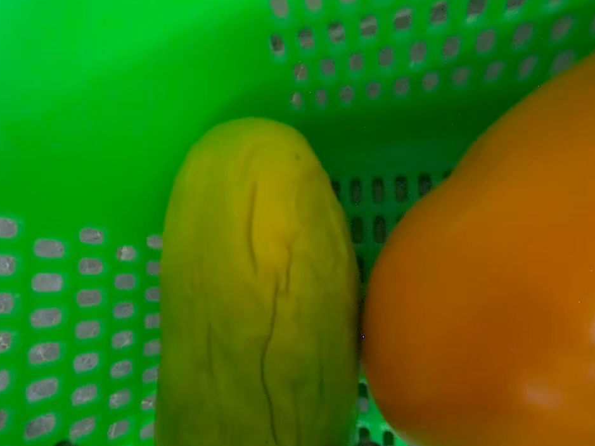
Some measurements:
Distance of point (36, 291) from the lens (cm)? 9.0 cm
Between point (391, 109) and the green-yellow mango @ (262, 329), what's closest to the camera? the green-yellow mango @ (262, 329)
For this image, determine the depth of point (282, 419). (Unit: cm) 8.3 cm
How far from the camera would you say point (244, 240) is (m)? 0.085 m
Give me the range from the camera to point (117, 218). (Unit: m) 0.107 m
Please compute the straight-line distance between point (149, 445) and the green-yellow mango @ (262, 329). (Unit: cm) 6.4 cm
